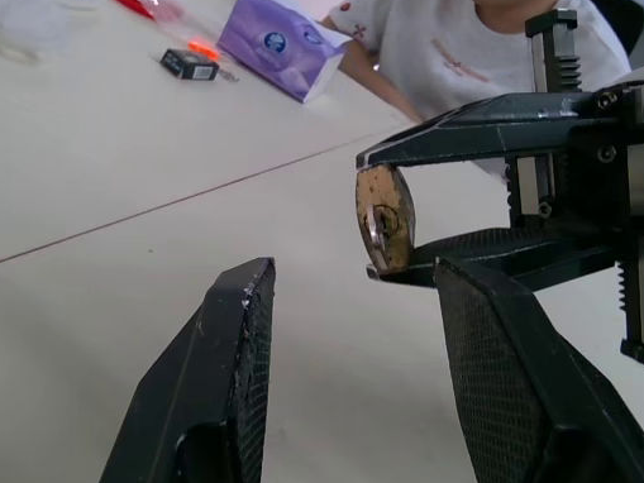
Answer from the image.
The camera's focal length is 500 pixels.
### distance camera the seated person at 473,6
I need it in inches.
The camera is 32.0 inches from the seated person at 473,6.

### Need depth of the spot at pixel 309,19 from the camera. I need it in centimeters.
The camera is 56.1 centimeters from the spot at pixel 309,19.

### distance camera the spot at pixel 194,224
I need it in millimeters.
Roughly 280 millimeters.

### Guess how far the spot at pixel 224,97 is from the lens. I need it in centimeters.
The depth is 44.9 centimeters.

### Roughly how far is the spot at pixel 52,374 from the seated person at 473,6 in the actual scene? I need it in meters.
Around 0.845 meters.

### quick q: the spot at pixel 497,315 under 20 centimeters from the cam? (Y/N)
Y

